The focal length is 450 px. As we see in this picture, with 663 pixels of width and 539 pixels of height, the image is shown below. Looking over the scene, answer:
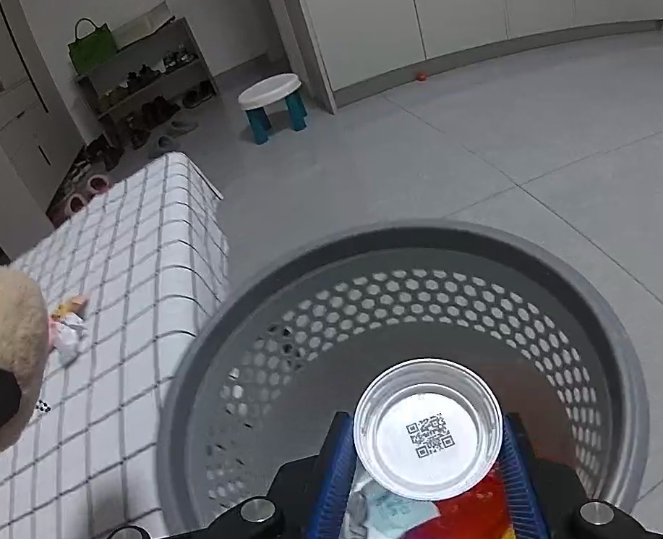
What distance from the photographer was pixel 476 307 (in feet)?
0.991

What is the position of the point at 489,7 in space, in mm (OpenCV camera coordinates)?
(595, -1144, 1579)

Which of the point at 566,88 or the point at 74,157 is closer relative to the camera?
the point at 566,88

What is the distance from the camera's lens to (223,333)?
0.929ft

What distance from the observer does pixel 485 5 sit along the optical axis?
5.150 ft

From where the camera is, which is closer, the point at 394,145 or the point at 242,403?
the point at 242,403

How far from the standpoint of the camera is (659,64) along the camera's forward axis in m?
1.426

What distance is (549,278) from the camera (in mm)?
232

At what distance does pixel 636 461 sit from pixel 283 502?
0.489 feet

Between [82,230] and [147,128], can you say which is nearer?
[82,230]

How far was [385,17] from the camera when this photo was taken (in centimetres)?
152.6

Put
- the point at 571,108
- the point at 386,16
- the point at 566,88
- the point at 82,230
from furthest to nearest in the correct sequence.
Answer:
the point at 386,16 > the point at 566,88 > the point at 571,108 > the point at 82,230

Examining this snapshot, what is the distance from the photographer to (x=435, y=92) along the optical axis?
1606 millimetres

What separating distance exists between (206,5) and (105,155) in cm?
115.6

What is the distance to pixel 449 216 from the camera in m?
1.018

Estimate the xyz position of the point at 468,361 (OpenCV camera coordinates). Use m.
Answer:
(0.107, 0.072, 0.331)

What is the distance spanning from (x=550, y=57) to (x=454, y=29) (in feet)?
1.497

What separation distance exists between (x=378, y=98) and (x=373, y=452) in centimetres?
178.1

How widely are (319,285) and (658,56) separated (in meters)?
2.147

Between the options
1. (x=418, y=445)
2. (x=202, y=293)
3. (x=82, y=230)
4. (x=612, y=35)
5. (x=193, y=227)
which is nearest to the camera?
(x=418, y=445)

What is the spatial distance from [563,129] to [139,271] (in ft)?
4.050

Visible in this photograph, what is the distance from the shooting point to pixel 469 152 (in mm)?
1213

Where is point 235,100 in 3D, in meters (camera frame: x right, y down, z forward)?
(-0.588, -0.978, 2.419)
